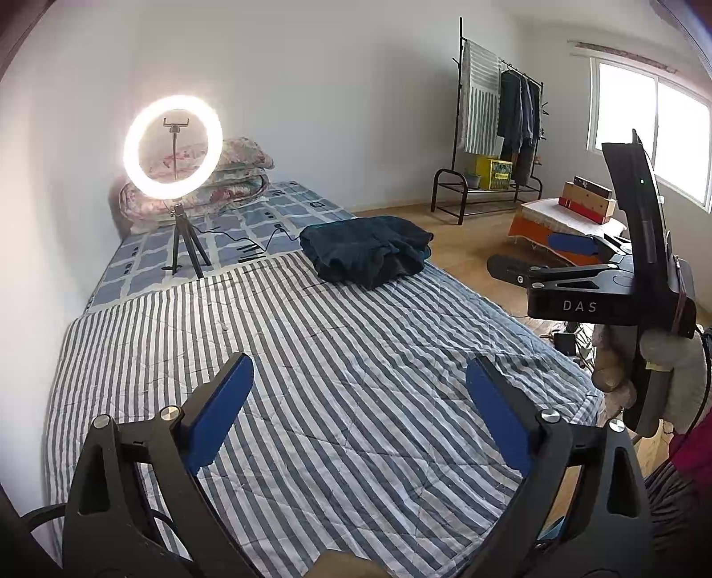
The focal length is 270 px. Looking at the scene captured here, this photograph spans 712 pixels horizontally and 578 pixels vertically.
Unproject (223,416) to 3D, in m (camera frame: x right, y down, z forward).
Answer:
(-0.047, 0.047, 0.080)

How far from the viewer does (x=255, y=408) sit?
1.104 ft

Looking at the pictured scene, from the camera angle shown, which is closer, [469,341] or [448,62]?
[469,341]

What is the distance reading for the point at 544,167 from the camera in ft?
8.770

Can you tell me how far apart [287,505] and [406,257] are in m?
0.584

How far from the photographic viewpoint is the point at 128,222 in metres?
0.877

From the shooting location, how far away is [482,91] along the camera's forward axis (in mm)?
1717

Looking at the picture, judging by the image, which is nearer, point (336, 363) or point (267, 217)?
point (336, 363)

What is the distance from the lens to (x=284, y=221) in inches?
40.31

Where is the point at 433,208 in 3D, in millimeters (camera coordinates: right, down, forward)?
(695, -669, 2341)

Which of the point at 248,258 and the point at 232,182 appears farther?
the point at 232,182

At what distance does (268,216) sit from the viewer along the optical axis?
1.080 m

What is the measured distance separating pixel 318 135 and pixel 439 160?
1205 mm

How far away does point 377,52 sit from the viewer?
4.942 feet

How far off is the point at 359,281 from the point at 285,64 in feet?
5.294

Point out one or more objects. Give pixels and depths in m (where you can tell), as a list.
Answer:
- ring light [172,147]
- dark blue garment [367,249]: 0.637 m
- striped bedspread [356,400]: 0.364 m

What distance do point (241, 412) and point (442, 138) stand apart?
2.565m

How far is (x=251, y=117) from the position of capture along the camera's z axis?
139.0 cm
